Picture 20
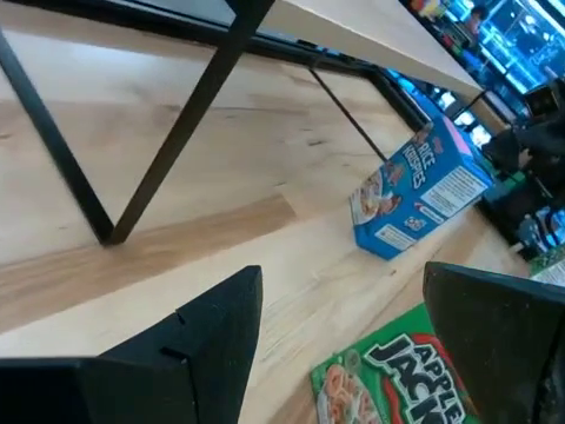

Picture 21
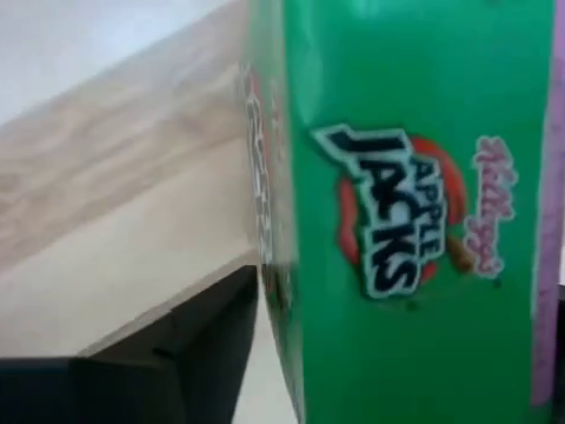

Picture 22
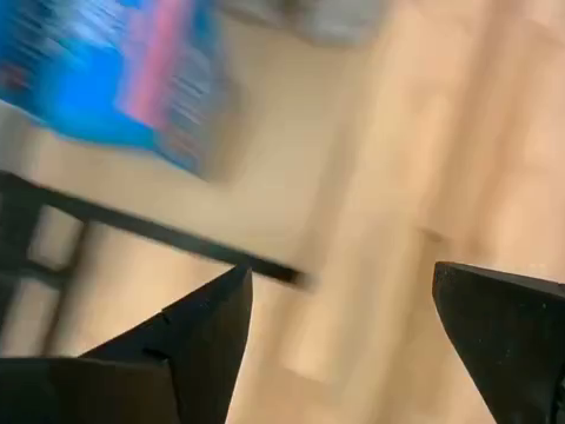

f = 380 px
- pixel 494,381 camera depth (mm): 76
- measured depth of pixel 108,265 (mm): 398
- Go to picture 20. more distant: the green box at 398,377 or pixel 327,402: pixel 327,402
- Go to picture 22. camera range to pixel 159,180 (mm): 403
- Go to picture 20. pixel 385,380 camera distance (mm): 187
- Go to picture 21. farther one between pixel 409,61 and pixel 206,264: pixel 206,264
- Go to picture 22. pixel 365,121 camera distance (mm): 406
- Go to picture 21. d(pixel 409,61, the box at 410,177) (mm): 15
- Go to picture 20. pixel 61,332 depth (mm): 169
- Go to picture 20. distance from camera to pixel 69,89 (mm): 263
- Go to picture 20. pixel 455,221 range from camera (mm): 553
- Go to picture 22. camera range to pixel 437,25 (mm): 411
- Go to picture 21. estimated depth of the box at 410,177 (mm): 51
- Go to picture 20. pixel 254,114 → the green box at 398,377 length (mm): 292
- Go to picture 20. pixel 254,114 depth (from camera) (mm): 394
